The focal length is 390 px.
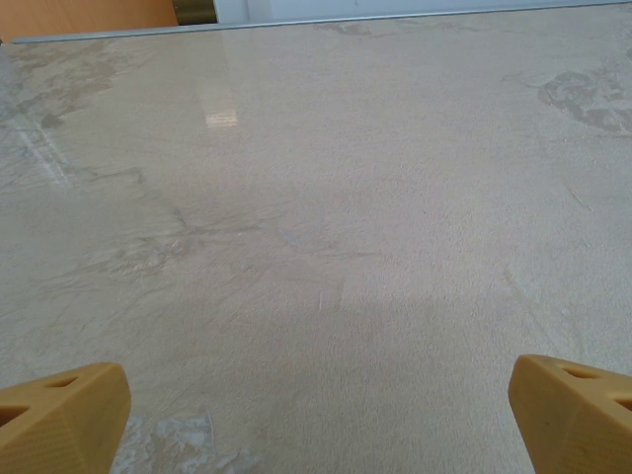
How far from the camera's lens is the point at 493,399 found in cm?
15.1

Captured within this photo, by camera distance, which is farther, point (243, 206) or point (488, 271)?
point (243, 206)

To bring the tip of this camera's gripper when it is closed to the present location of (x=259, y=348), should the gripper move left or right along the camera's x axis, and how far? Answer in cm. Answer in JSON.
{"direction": "left", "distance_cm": 2.4}

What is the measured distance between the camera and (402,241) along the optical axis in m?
0.202

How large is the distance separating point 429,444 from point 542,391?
7.6cm

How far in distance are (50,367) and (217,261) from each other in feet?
0.279

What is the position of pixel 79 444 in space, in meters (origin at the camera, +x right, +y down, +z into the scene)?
(-0.047, 0.042, 0.077)

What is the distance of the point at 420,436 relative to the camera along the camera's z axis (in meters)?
0.144

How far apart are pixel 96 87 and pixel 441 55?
0.284 metres

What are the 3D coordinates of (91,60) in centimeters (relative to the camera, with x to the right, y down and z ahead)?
(-19.4, -15.3, 33.5)

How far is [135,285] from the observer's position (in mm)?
190

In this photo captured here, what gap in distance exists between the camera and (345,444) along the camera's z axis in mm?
144

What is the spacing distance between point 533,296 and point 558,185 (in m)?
0.084

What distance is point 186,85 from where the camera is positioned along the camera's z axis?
0.995 ft

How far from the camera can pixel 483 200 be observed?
0.218m

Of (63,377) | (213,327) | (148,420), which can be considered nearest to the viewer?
(63,377)

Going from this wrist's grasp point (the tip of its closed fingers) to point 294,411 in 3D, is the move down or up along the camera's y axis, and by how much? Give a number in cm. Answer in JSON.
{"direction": "down", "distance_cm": 3.6}

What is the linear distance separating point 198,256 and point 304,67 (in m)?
0.194

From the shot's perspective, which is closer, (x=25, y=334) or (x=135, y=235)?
(x=25, y=334)

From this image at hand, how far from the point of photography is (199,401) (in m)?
0.155

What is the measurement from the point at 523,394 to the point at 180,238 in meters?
0.173

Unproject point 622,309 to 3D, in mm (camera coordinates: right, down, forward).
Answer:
(142, 34, 173)

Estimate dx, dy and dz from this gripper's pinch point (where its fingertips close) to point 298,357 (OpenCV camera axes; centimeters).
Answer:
(-0.7, 1.9, 7.1)

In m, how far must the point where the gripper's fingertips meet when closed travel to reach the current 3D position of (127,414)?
0.048

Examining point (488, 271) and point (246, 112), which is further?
point (246, 112)

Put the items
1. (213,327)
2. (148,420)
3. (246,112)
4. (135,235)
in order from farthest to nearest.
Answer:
1. (246,112)
2. (135,235)
3. (213,327)
4. (148,420)

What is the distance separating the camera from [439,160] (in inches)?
9.43
